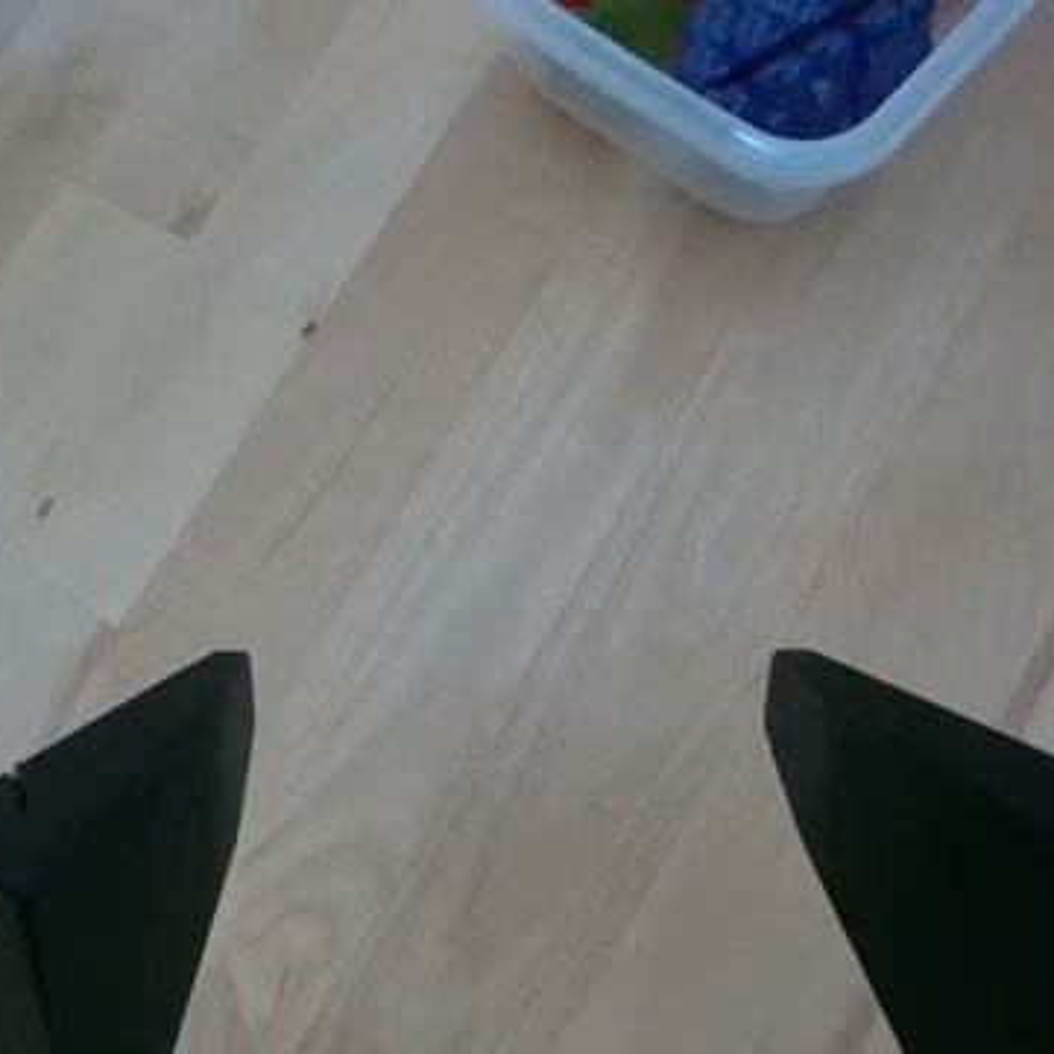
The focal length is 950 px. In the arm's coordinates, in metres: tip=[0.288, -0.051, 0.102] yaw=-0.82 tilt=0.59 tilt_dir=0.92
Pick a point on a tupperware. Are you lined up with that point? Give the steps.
Tupperware: at (759, 106)
Spot straight below the gripper: (536, 731)
Offset right in the picture ≈ 0.052 m
Offset up in the picture ≈ 0.126 m
Picture right, in the arm's axes = (cos(yaw), sin(yaw)) = (cos(-0.82), sin(-0.82)) = (0.682, -0.731)
Picture up, in the arm's axes = (-sin(yaw), cos(yaw)) = (0.731, 0.682)
Move = offset right * picture right + offset up * picture up = 0.052 * (0.682, -0.731) + 0.126 * (0.731, 0.682) = (0.128, 0.048) m
New position = tip + move = (0.288, -0.051) + (0.128, 0.048) = (0.416, -0.003) m
Length of the move = sqrt(0.128^2 + 0.048^2) = 0.137 m
Lined up (within 0.02 m)? 0.137 >= 0.02, so no
